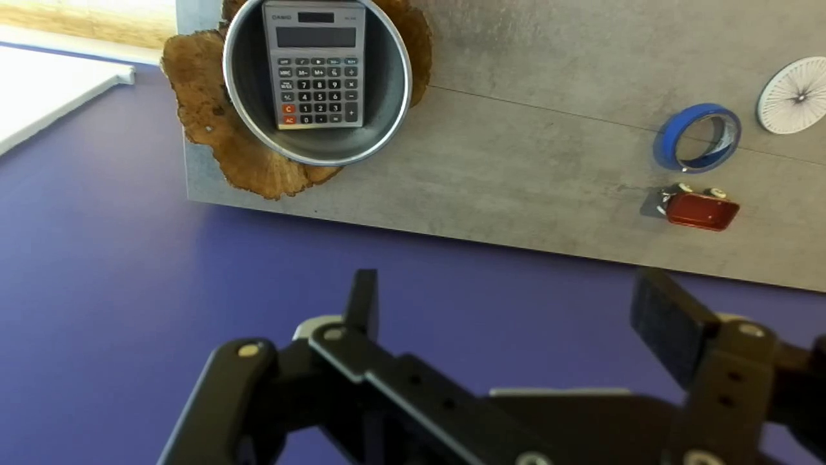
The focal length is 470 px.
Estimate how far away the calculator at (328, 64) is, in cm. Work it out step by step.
Real span ≈ 10.0 cm
Opposite edges: (270, 64), (364, 64)
Span in pixels = 364 - 270 = 94 px
Distance = focal length × real span / span in pixels = 470 × 10.0 / 94 = 50.0 cm
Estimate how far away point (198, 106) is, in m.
0.527
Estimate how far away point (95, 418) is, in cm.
43.3
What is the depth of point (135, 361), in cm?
48.3
